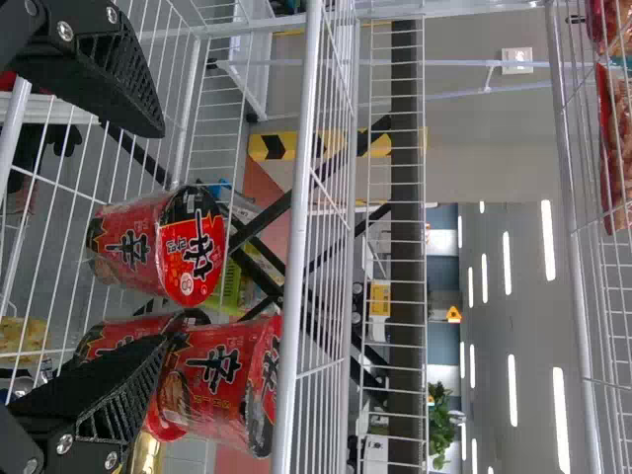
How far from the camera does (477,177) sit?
1844mm

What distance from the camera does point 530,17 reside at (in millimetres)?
1638

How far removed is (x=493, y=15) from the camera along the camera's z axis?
167.8cm

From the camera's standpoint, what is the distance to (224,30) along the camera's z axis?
2.089 feet

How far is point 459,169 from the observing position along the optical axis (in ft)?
5.870

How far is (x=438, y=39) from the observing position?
170.3 centimetres

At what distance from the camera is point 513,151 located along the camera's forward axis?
161.3 cm

